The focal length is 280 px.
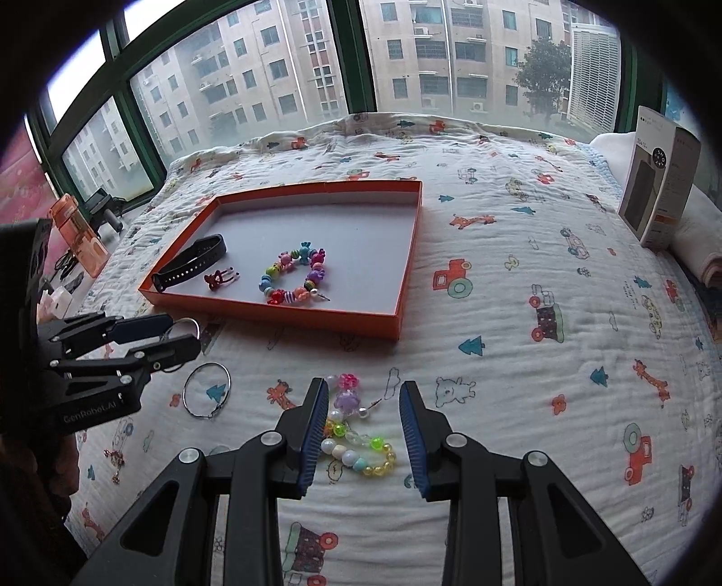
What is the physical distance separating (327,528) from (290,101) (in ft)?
2.21

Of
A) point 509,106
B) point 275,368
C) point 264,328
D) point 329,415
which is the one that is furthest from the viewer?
point 509,106

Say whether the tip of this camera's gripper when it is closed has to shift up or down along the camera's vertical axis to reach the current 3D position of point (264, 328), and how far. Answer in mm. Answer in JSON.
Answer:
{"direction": "up", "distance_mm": 22}

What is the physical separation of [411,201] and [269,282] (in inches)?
7.15

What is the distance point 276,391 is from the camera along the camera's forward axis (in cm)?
18.4

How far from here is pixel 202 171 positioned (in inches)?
20.28

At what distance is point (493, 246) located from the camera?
0.793ft

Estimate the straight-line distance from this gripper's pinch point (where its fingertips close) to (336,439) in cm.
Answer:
5.3

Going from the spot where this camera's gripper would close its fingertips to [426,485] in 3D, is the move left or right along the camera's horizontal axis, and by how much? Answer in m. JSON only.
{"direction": "right", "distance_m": 0.017}

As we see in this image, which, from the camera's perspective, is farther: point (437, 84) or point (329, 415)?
point (437, 84)

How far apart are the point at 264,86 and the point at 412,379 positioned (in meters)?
0.63

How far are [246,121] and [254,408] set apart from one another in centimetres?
62.5

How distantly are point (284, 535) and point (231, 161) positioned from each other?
2.159ft

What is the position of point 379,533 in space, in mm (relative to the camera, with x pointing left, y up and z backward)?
(-9, -123, -117)

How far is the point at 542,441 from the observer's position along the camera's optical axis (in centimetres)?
13.1

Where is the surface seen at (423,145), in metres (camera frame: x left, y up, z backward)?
(-0.103, 0.285, -0.404)

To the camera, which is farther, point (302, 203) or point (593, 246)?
point (302, 203)

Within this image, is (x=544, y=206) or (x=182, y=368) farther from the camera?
(x=544, y=206)

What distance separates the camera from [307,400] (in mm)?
100

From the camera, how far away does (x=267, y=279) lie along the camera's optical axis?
24.0 cm

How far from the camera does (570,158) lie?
13.35 inches

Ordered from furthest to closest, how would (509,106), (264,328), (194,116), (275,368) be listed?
(194,116)
(509,106)
(264,328)
(275,368)

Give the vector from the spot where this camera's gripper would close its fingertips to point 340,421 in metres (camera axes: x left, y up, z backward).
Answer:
(0.014, -0.030, -0.031)

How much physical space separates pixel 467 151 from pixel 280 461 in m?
0.48

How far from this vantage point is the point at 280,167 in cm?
44.1

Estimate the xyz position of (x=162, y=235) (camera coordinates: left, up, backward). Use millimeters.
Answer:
(358, 136, -388)

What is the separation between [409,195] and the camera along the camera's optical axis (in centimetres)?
29.4
